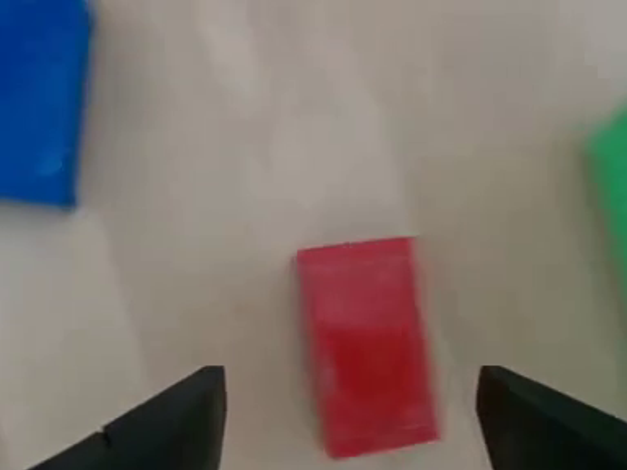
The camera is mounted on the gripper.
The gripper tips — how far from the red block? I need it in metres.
Close to 0.045 m.
